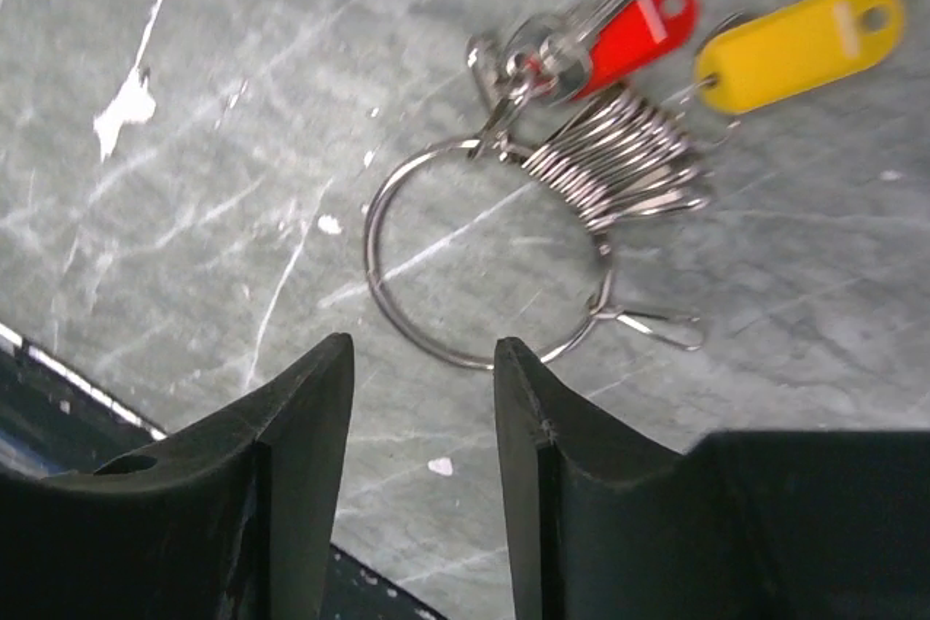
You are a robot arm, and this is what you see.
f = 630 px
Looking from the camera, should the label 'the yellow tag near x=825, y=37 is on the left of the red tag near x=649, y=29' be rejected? yes
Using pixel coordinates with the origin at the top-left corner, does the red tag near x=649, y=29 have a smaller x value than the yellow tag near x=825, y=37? yes
